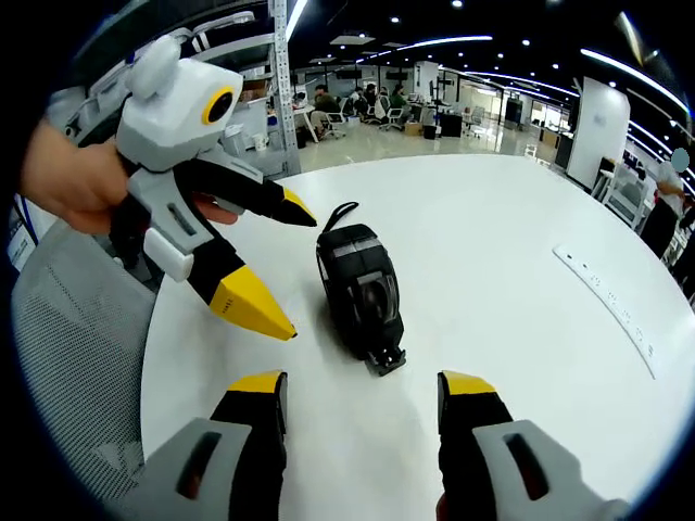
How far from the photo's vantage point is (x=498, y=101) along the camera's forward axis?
395.0 cm

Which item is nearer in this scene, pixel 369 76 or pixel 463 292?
pixel 463 292

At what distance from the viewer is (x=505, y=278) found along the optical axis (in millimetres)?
230

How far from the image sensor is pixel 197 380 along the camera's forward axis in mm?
157

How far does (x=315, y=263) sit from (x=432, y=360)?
16.7 cm

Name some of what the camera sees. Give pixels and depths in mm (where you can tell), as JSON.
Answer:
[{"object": "tape measure", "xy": [361, 288], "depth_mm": 147}, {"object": "grey mesh chair", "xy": [76, 358]}]

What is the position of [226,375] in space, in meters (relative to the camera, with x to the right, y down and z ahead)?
(-0.115, 0.096, 0.165)

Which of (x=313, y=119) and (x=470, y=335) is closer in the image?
(x=470, y=335)

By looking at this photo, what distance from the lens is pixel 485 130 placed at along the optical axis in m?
4.131

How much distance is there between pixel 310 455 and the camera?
120 mm

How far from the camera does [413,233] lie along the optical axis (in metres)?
0.299

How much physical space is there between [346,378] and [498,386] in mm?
127

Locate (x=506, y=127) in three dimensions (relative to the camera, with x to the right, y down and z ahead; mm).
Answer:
(3988, -3693, 4326)

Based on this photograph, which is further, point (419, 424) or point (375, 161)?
point (375, 161)

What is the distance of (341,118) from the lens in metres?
4.113

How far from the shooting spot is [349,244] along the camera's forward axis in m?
0.156

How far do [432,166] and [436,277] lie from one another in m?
0.377

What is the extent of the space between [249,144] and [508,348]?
122.8 cm
